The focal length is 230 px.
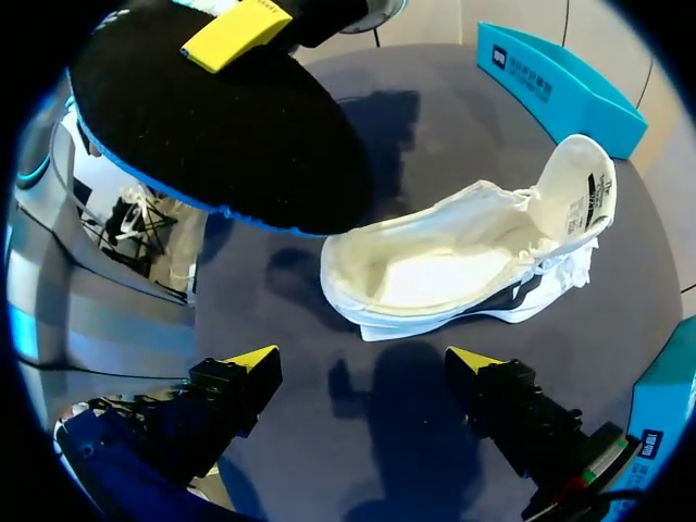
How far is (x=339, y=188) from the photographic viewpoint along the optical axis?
85mm

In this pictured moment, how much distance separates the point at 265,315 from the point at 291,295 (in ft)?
0.141

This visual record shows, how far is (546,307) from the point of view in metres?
0.191

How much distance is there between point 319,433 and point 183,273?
1.740 metres

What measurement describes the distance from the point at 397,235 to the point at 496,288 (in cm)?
8.1

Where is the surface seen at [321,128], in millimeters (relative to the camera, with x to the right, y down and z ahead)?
(-17, -58, 81)

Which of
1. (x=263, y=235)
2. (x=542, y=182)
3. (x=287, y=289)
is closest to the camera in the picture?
(x=542, y=182)

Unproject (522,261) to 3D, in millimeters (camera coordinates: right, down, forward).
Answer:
(95, -4, 113)

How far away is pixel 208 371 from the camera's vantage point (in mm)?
69

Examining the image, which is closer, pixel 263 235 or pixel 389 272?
pixel 389 272

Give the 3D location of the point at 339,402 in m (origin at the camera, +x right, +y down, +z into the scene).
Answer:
(-0.024, 0.139, 0.205)

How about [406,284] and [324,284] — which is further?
[406,284]

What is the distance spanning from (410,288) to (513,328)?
122 millimetres

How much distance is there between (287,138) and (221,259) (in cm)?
29.6

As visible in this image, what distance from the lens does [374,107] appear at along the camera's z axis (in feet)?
1.126

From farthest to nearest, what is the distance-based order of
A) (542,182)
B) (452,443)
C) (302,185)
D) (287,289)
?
(287,289)
(452,443)
(542,182)
(302,185)

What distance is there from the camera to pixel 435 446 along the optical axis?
17.1cm

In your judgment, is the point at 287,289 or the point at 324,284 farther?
the point at 287,289

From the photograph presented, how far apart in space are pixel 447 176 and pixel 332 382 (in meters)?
0.279

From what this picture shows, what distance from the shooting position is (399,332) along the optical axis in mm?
204

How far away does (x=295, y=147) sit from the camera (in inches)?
2.72

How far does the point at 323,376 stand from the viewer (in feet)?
0.714

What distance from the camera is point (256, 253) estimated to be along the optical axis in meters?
0.284
